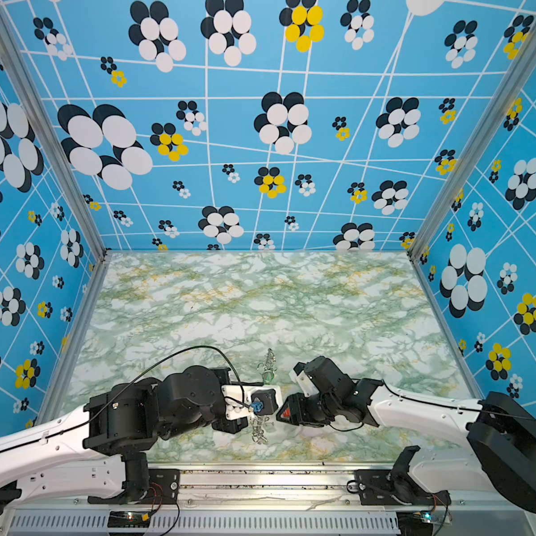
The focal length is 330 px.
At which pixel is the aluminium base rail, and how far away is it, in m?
(233, 500), 0.737 m
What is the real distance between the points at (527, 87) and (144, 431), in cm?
110.8
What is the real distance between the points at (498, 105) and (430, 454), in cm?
85.0
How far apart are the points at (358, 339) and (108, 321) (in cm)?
77.7
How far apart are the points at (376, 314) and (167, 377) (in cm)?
82.0
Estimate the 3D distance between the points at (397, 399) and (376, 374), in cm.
37.4
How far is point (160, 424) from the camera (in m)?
0.430
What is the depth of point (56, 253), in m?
0.989
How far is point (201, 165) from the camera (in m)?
1.005
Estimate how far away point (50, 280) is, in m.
0.963
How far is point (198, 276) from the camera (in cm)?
115.5
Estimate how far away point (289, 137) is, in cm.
93.3
